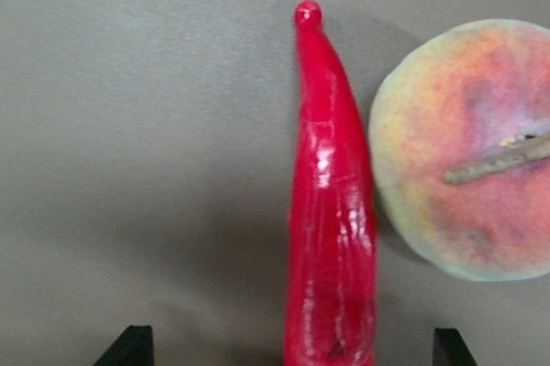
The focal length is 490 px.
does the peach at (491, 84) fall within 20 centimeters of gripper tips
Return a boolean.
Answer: true
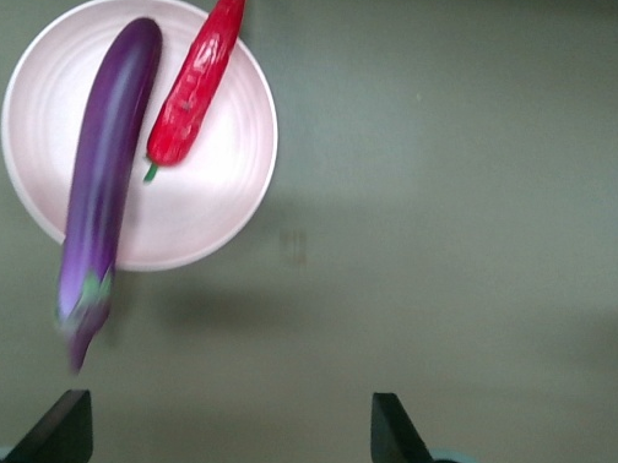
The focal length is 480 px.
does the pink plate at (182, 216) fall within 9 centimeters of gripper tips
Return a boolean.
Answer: false
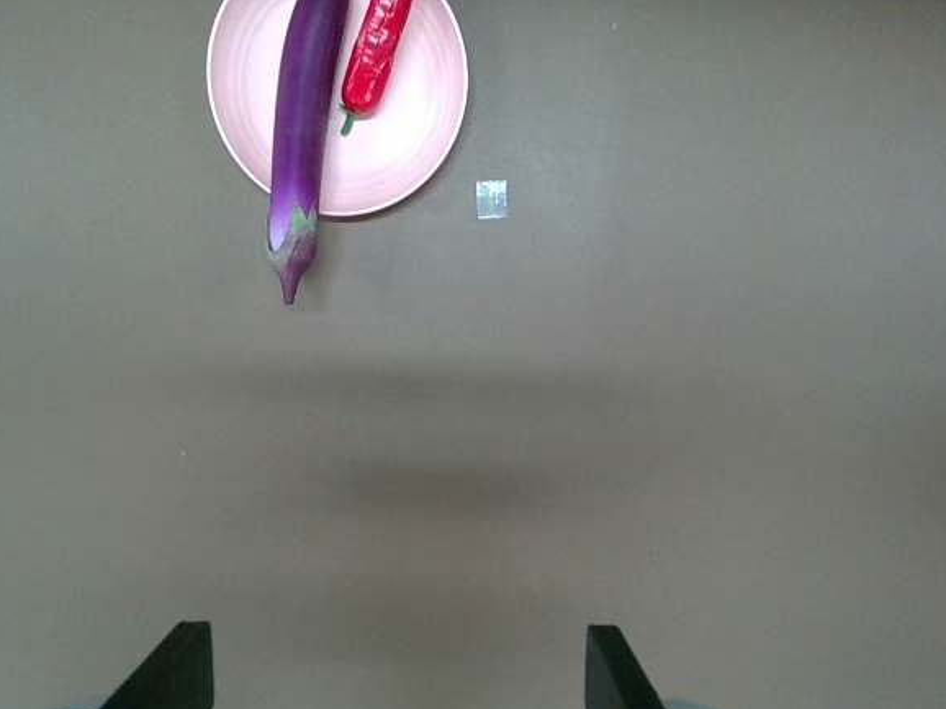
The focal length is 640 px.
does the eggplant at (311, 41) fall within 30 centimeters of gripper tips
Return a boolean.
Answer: false
